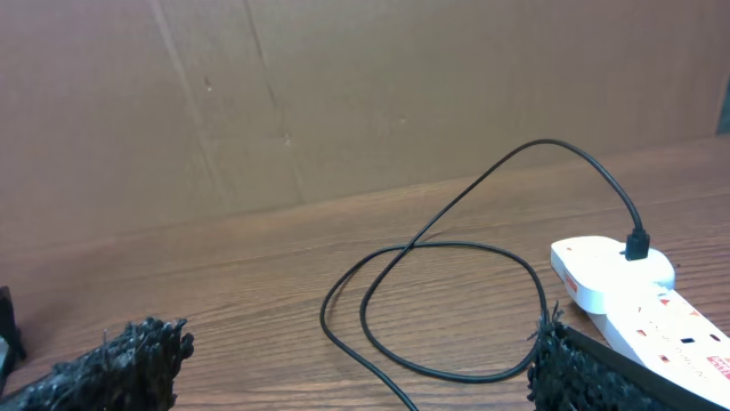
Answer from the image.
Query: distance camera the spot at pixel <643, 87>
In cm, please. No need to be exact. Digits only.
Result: 55
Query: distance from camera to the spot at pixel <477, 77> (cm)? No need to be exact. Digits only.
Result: 56
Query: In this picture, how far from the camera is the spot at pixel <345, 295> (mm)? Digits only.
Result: 412
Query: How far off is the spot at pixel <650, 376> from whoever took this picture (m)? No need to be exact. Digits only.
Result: 0.07
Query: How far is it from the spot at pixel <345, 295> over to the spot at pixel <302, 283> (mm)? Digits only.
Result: 63
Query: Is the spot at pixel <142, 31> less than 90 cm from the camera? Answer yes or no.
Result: yes
